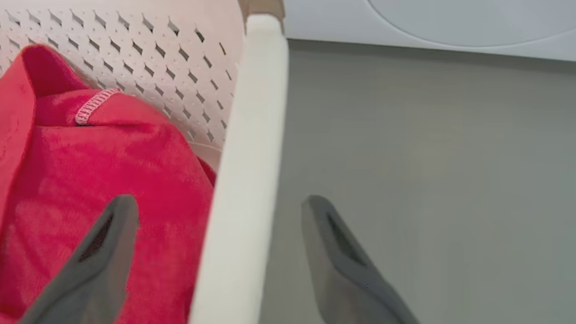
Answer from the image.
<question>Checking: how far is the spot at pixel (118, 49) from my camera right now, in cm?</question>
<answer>Estimated at 17.2cm.</answer>
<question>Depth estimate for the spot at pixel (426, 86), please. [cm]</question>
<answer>It's roughly 34.1cm from the lens.</answer>
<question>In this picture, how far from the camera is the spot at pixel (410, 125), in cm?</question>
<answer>Somewhere near 33.1cm.</answer>
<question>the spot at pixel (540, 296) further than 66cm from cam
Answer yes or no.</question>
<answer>No.</answer>
